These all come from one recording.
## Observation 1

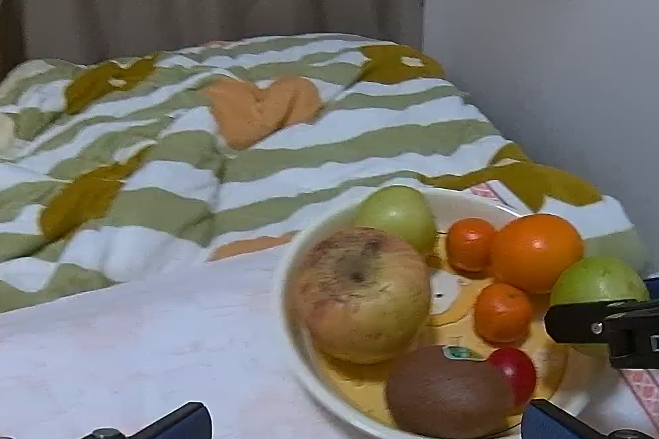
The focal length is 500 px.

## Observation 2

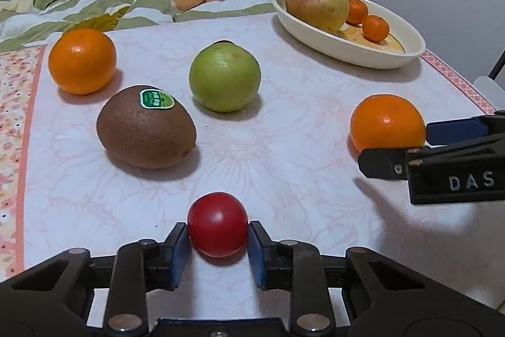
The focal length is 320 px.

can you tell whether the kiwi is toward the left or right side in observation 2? left
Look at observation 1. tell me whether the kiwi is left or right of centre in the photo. right
